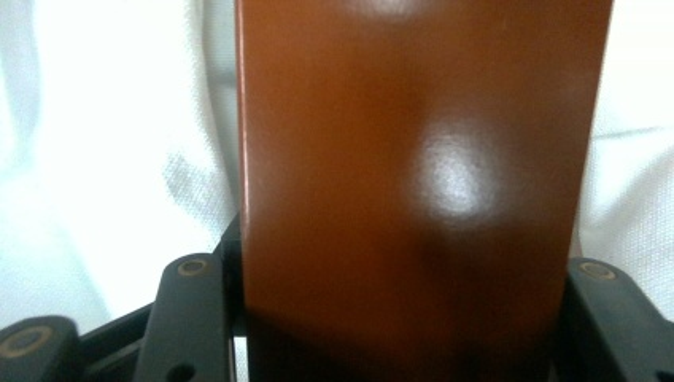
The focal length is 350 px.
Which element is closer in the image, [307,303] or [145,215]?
[307,303]

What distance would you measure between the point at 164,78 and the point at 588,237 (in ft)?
0.46

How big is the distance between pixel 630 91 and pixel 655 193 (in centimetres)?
3.4

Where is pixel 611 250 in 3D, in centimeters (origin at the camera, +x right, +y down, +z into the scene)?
(9.1, 2.0, 11.3)

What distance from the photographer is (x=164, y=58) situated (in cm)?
8.4

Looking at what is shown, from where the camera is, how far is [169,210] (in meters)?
0.09

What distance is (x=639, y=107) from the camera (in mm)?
109

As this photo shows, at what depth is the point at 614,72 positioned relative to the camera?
10.7cm

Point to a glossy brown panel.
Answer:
(414, 182)

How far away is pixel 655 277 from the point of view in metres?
0.11

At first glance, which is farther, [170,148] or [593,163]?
[593,163]

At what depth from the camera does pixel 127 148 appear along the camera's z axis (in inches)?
3.49

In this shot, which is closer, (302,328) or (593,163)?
(302,328)

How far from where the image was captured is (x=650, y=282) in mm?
108

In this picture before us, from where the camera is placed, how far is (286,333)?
0.232 ft

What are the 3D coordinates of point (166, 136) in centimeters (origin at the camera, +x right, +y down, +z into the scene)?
(-4.3, -1.4, 8.8)

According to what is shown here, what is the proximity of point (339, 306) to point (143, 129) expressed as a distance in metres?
0.07
